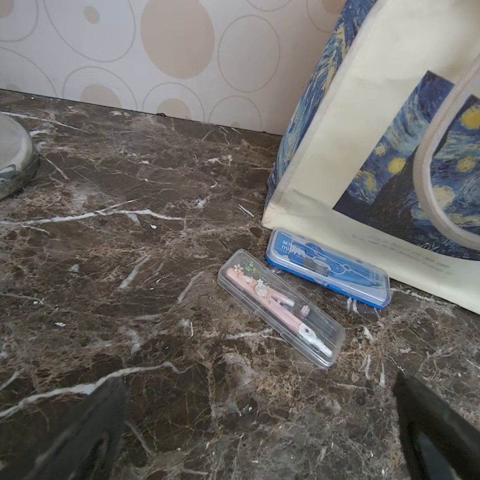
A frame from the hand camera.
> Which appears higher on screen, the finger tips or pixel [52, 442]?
The finger tips.
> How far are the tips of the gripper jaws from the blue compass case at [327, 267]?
About 23.9cm.
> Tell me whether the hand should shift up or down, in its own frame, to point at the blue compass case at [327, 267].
Down.
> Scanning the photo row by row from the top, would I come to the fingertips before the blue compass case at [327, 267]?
No.
